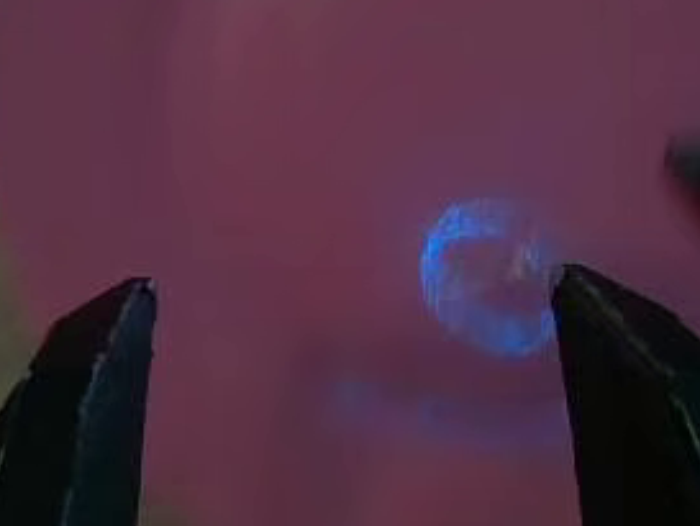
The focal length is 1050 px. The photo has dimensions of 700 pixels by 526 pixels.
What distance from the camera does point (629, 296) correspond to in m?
0.10

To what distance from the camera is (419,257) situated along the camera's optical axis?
21.8 centimetres

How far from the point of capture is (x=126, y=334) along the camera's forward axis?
3.85 inches

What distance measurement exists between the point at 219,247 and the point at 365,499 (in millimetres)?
58

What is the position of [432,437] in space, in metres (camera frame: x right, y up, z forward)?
(0.016, -0.035, 0.216)

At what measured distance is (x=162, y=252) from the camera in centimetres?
21.2

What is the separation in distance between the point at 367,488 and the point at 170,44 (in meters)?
0.10

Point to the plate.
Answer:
(460,129)

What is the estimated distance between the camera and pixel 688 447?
81 mm

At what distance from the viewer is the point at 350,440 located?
0.702 ft

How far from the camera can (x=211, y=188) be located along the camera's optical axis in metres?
0.21

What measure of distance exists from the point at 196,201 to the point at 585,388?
0.423 ft

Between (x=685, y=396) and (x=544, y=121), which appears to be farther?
(x=544, y=121)

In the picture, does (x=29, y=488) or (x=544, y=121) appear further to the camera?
(x=544, y=121)

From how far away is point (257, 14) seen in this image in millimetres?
213

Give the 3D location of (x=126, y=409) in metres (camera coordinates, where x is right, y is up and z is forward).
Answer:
(-0.021, -0.013, 0.096)
